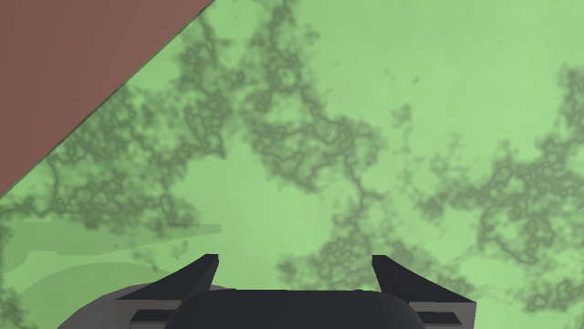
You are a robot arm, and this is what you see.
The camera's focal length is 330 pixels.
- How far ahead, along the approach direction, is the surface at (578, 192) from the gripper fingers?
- Around 4.1 cm to go.
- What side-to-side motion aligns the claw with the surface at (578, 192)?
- Looks like 15.1 cm right.
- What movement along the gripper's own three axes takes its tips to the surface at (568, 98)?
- The surface at (568, 98) is 13.8 cm right, 6.7 cm up and 4.2 cm forward.
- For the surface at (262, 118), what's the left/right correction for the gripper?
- Just about 1.7 cm left.
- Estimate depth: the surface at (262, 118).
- Approximately 17.2 cm.
